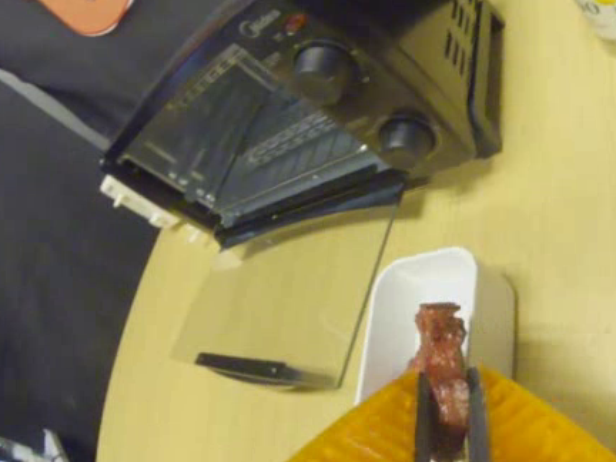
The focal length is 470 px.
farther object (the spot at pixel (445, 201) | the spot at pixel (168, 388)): The spot at pixel (168, 388).
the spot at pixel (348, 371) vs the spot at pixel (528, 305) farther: The spot at pixel (348, 371).
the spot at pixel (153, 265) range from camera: 916 mm.
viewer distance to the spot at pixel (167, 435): 538 mm.
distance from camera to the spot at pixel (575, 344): 199 mm.
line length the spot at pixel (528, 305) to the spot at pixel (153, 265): 816 mm.
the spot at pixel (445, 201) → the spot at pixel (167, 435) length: 496 mm.
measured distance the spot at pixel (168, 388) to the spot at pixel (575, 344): 543 mm.
